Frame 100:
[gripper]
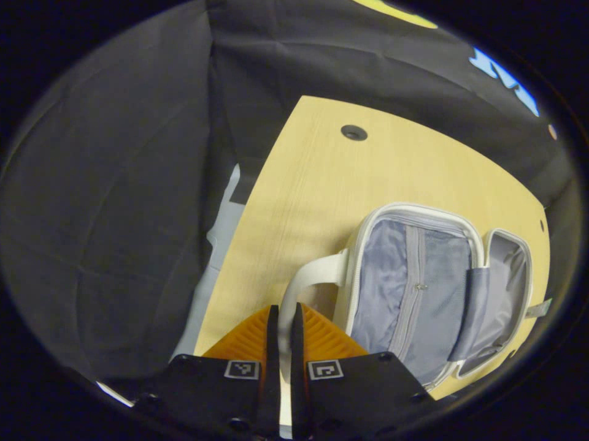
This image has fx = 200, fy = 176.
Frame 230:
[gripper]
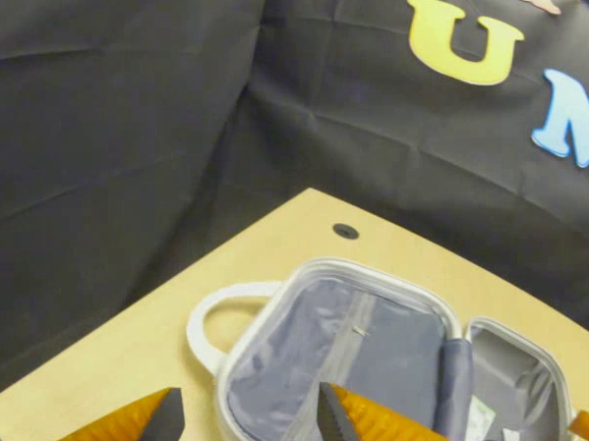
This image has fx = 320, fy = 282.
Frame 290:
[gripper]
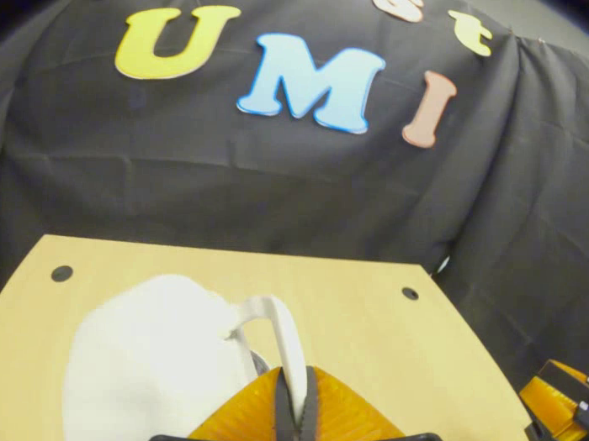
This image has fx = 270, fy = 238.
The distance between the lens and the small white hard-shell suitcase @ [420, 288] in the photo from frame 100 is 218 mm.
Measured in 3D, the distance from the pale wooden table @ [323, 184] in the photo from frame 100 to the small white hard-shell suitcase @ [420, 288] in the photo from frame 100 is 251 mm.
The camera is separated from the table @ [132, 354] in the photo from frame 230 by 266 mm.
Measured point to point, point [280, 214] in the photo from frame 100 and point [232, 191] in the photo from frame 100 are 1027 mm apart.
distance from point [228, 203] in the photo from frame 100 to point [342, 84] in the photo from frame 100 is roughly 1011 mm
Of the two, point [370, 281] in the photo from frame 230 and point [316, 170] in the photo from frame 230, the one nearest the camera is point [370, 281] in the photo from frame 230.
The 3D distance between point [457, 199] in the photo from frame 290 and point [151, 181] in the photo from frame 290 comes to 1088 mm.
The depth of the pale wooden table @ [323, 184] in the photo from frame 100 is 340 mm.
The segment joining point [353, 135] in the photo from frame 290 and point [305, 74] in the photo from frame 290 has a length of 259 mm.
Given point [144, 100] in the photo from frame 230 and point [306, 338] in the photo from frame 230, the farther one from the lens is point [144, 100] in the photo from frame 230.
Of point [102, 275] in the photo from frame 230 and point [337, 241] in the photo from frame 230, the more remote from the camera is point [102, 275] in the photo from frame 230.
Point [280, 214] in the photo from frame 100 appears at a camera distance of 311 mm.
